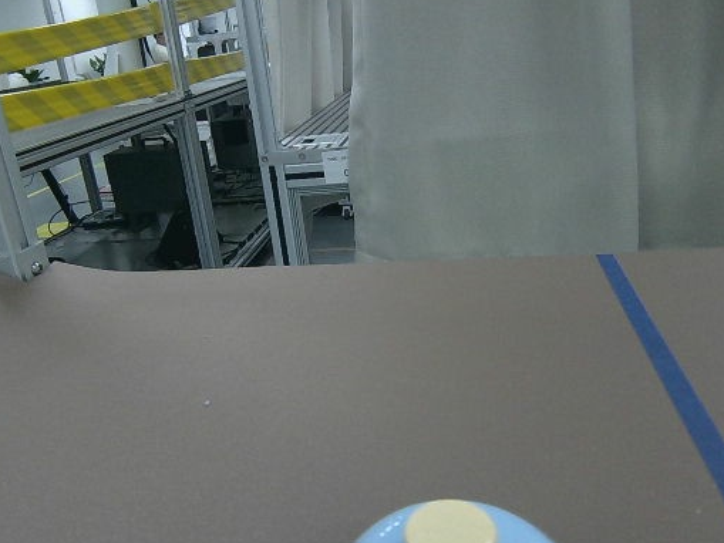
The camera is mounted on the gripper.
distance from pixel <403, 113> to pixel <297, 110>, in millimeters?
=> 373 millimeters.
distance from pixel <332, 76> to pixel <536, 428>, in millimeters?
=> 1401 millimeters.
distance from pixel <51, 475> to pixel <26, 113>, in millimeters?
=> 1411 millimeters.
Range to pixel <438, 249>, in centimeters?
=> 101.1 centimeters.
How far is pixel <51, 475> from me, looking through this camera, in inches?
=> 10.3 inches.
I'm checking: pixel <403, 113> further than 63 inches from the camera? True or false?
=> False.
